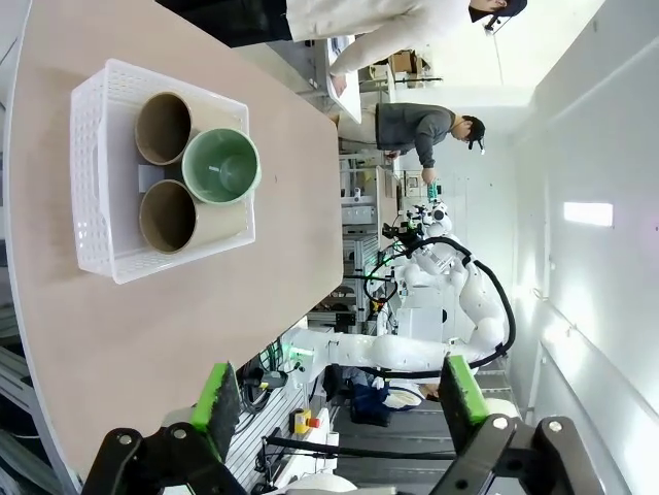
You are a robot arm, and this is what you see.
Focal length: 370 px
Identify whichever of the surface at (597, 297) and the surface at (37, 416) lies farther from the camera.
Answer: Of the surface at (597, 297) and the surface at (37, 416), the one sitting further away is the surface at (597, 297).
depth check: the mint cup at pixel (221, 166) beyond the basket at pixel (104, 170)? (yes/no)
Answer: Yes.
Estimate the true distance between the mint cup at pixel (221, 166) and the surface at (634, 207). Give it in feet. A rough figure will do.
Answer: Going straight from the mint cup at pixel (221, 166) to the surface at (634, 207) covers 8 feet.
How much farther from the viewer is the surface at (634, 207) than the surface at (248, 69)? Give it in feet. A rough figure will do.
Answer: The difference in camera distance, the surface at (634, 207) minus the surface at (248, 69), is 4 feet.
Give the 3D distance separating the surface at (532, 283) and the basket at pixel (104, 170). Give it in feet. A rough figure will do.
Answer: The distance separating the surface at (532, 283) and the basket at pixel (104, 170) is roughly 14 feet.
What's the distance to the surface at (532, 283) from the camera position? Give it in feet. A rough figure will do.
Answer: The surface at (532, 283) lies at roughly 13 feet from the camera.
